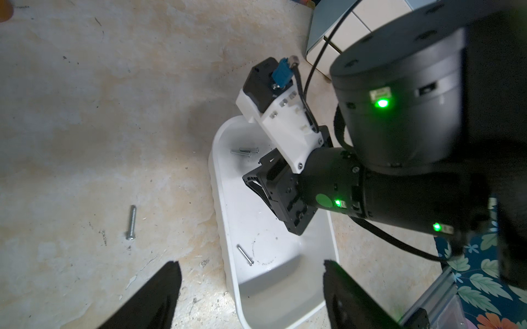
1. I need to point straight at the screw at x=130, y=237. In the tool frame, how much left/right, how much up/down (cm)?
Move 14.1 cm left and 7.2 cm down.
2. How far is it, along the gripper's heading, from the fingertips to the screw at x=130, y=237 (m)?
Around 0.087 m to go.
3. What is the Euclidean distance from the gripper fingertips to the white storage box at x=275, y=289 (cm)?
21.1 cm.
